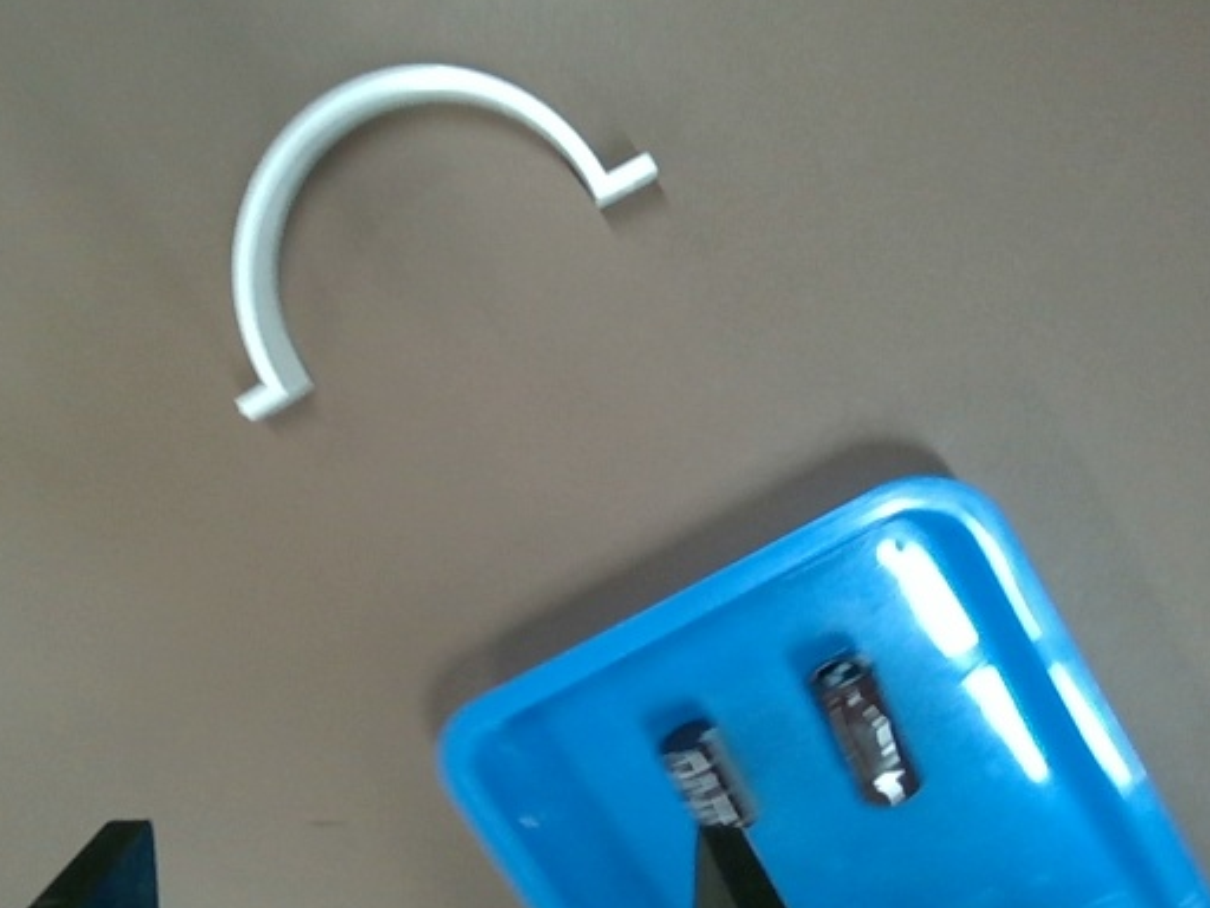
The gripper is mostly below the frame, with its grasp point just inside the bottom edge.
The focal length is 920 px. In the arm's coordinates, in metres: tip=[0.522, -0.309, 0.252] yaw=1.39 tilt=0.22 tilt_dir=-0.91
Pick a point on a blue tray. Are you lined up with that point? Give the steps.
Blue tray: pixel (1038, 824)
Going straight down, the gripper lands at: (547, 519)
Gap right in the picture ≈ 0.226 m
Gap up in the picture ≈ -0.139 m
Picture right, in the arm's axes = (cos(yaw), sin(yaw)) = (cos(1.39), sin(1.39)) = (0.180, 0.984)
Picture up, in the arm's axes = (-sin(yaw), cos(yaw)) = (-0.984, 0.180)
Move = gap right * picture right + gap up * picture up = 0.226 * (0.180, 0.984) + (-0.139) * (-0.984, 0.180) = (0.177, 0.197) m
Target = tip + move = (0.522, -0.309) + (0.177, 0.197) = (0.699, -0.112) m
Length of the move = sqrt(0.177^2 + 0.197^2) = 0.265 m
Lined up (within 0.02 m)? 0.265 >= 0.02, so no
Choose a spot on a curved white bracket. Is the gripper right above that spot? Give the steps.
Curved white bracket: pixel (405, 86)
Going straight down, the gripper lands at: (547, 519)
Gap right in the picture ≈ -0.054 m
Gap up in the picture ≈ 0.179 m
Picture right, in the arm's axes = (cos(yaw), sin(yaw)) = (cos(1.39), sin(1.39)) = (0.180, 0.984)
Picture up, in the arm's axes = (-sin(yaw), cos(yaw)) = (-0.984, 0.180)
Move = gap right * picture right + gap up * picture up = -0.054 * (0.180, 0.984) + 0.179 * (-0.984, 0.180) = (-0.186, -0.021) m
Target = tip + move = (0.522, -0.309) + (-0.186, -0.021) = (0.336, -0.330) m
Length of the move = sqrt((-0.186)^2 + (-0.021)^2) = 0.187 m
Lined up (within 0.02 m)? 0.187 >= 0.02, so no
